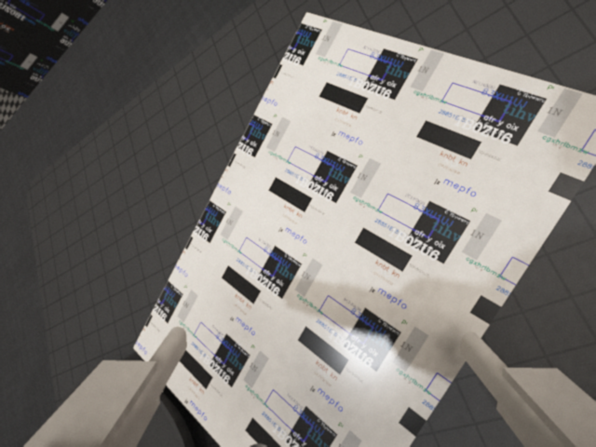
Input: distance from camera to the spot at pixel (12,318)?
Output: approx. 13.0 in
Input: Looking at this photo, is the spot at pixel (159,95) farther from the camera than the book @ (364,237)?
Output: yes
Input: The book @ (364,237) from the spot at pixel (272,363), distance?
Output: approx. 3.2 in
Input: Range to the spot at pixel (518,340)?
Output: approx. 6.2 in
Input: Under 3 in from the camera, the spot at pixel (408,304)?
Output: no
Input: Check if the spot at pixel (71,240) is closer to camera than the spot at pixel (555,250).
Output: no
